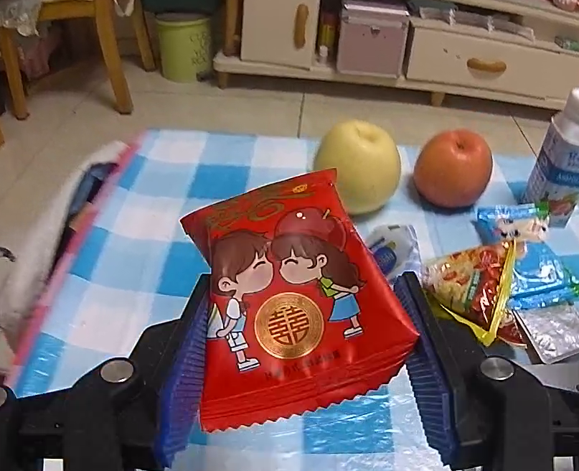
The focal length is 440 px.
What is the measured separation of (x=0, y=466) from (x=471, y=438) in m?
0.08

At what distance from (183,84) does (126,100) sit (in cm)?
26.0

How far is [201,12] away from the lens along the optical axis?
1358mm

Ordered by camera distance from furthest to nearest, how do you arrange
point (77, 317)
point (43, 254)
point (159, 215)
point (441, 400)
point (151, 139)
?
1. point (151, 139)
2. point (159, 215)
3. point (43, 254)
4. point (77, 317)
5. point (441, 400)

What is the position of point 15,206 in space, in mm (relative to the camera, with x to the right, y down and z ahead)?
(-738, -53, 1023)

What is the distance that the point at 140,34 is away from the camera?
147.2 cm

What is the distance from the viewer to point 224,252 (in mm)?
114

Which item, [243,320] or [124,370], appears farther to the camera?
[243,320]

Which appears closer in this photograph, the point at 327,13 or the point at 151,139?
the point at 151,139

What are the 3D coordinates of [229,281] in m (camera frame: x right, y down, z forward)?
(-0.015, 0.011, 0.109)

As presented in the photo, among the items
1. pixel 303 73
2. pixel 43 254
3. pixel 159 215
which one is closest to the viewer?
pixel 43 254

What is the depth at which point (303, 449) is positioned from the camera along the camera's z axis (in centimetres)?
24.7

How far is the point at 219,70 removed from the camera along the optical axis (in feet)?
4.75

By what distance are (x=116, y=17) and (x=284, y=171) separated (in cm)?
153.9

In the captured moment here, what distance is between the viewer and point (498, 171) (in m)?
0.46

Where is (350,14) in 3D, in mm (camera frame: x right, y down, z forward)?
(183, -667, 1215)

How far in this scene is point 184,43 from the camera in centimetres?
141.2

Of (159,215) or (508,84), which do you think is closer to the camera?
(159,215)

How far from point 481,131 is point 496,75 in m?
0.20

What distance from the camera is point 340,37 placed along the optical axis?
1.27m

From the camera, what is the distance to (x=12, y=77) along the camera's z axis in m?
1.22

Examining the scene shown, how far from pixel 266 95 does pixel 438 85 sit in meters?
0.59
